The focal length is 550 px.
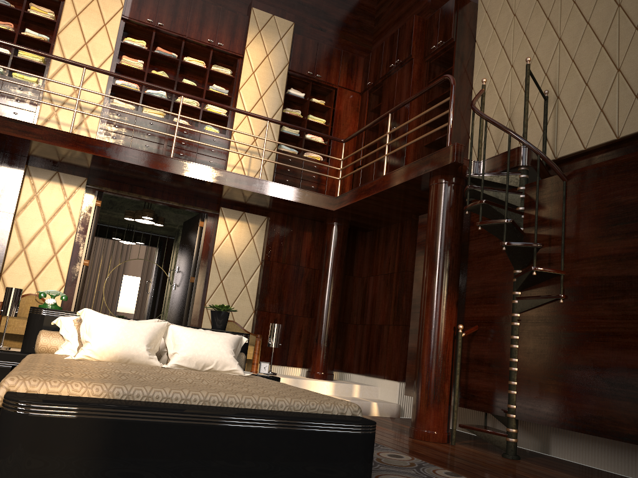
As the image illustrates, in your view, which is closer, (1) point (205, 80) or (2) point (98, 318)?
(2) point (98, 318)

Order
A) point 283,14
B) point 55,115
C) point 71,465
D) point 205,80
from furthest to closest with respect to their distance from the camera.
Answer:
point 283,14
point 205,80
point 55,115
point 71,465

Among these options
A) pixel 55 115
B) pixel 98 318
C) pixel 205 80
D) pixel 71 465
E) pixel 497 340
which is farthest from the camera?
pixel 205 80

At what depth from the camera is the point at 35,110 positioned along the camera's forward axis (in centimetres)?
595

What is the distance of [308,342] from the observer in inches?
266

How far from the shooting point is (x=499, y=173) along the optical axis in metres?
4.47

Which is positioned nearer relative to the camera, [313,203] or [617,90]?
[617,90]

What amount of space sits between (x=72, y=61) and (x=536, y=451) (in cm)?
554

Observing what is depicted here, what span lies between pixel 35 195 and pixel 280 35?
3.63 metres

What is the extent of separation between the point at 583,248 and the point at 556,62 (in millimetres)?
2188

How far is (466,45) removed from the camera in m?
6.25

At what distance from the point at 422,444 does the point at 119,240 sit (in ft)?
17.8

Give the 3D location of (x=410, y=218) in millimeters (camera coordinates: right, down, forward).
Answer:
(1047, -239, 6336)

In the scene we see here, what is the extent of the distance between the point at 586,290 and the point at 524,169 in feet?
3.80

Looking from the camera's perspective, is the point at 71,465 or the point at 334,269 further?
the point at 334,269

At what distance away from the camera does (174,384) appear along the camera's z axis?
2362 mm

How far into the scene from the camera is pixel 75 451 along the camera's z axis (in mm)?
1769

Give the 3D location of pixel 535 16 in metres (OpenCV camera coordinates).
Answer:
(2.14, -2.20, 5.46)

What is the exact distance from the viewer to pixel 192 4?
22.6ft

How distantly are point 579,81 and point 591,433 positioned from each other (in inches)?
117

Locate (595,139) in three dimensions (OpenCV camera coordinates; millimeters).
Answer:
(2262, -817, 4512)

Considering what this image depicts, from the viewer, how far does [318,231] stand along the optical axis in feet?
23.0

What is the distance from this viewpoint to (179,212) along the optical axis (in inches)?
311
